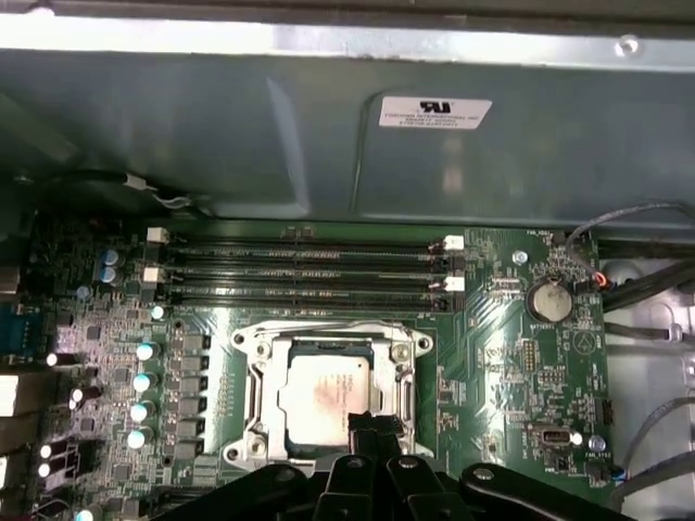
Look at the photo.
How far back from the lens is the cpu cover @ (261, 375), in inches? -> 8.4 inches
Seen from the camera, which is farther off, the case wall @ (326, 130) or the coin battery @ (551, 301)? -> The coin battery
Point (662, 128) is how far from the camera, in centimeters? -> 12.8 centimeters
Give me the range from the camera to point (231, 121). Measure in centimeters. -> 13.5 centimeters
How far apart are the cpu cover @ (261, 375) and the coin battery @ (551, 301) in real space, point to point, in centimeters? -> 15.2 centimeters
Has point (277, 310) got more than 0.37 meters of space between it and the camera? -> Nope
